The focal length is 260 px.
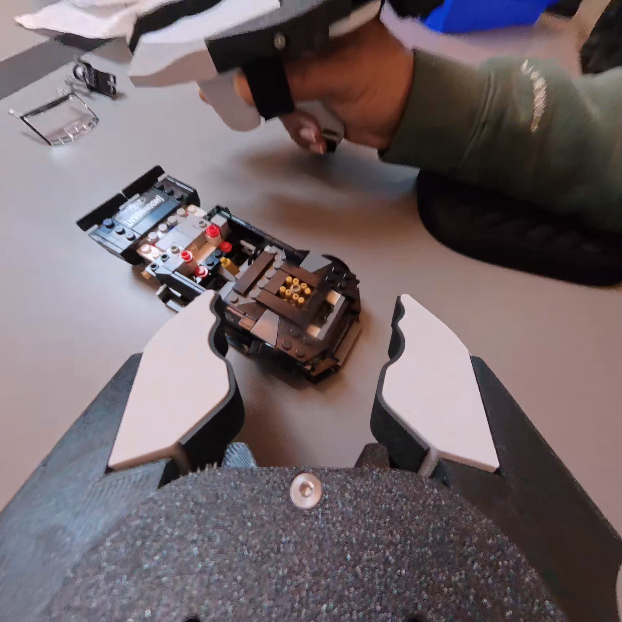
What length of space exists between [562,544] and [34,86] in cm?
43.6

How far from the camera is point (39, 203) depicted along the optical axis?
7.38 inches

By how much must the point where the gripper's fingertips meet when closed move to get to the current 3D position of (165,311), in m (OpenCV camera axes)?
(-0.090, 0.010, 0.021)

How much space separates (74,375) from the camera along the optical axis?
0.143 metres

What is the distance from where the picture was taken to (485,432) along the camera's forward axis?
2.52 inches

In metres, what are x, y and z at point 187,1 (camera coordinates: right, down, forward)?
(-0.070, -0.176, 0.148)

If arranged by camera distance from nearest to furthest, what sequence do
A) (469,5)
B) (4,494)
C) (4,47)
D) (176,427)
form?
(176,427) < (4,494) < (4,47) < (469,5)

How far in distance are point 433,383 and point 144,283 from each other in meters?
0.177

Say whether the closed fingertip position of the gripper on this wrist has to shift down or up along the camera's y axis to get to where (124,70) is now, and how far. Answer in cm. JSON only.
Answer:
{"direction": "up", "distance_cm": 23.8}

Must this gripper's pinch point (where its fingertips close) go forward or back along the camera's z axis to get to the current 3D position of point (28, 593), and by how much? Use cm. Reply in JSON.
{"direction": "back", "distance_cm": 10.3}

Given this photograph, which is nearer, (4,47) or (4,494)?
(4,494)

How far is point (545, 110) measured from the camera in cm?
17.3

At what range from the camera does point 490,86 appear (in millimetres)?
174

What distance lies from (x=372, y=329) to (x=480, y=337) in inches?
3.04

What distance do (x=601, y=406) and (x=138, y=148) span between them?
39.4 cm

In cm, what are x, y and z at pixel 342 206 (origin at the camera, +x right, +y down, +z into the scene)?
(2.7, -8.9, 22.1)

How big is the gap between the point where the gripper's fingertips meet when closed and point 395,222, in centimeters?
12.3

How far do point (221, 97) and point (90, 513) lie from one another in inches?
8.01

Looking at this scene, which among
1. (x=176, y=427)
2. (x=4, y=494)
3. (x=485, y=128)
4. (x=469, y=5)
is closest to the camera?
(x=176, y=427)

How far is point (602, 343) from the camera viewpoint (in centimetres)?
18.9

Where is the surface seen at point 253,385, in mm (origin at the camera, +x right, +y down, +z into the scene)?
(-33, 43, 151)

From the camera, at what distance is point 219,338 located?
9.9cm

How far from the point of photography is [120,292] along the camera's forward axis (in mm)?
166

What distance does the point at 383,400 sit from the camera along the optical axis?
0.234 ft

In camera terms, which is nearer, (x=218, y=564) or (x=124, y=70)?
(x=218, y=564)

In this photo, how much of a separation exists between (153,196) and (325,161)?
0.152 m

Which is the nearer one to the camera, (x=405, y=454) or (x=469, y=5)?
(x=405, y=454)
